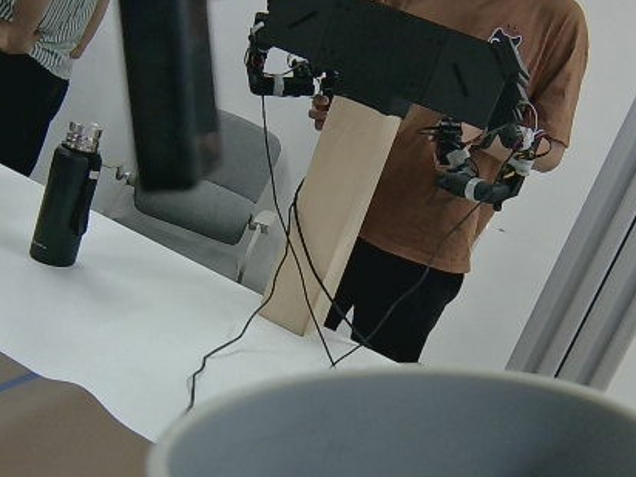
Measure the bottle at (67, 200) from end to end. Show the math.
Actual size ≈ 22.7 cm
Edge pixels: (51, 266), (86, 125)
Size in the image = √((86 − 51)² + (266 − 125)²) = 145 px
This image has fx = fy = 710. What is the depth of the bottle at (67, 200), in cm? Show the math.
Depth = focal length × actual size / size in the image = 710 × 22.7 / 145 = 111.2 cm
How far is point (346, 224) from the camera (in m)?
1.171
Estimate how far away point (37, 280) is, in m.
1.056
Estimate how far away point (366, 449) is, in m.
0.150
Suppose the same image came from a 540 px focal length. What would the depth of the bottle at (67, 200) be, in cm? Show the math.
Depth = focal length × actual size / size in the image = 540 × 22.7 / 145 = 84.5 cm
